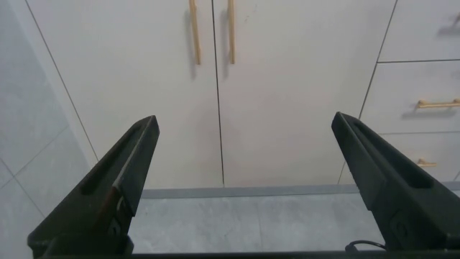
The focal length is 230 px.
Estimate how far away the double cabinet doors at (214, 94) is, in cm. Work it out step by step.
Actual size ~ 79.0 cm
Opposite edges: (69, 94), (365, 94)
Apparent size = 365 - 69 = 296 px
Depth = focal length * actual size / apparent size = 230 * 79.0 / 296 = 61.4 cm
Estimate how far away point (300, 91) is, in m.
0.616
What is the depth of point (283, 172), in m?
0.793
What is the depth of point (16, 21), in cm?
49.8
